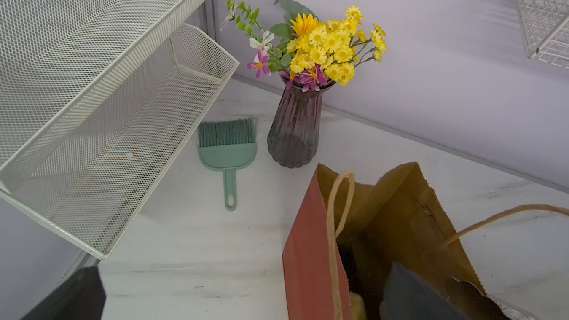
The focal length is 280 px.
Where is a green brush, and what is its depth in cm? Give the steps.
Pixel: (226, 151)
Edges: (226, 121), (230, 211)
Span in pixels = √((230 - 226)² + (211 - 121)²) = 90 px
Physical span ≈ 18.7 cm
Depth = focal length · physical span / span in pixels = 280 · 18.7 / 90 = 58.2 cm
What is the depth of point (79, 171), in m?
0.407
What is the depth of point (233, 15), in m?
0.399
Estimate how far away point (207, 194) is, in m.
0.540
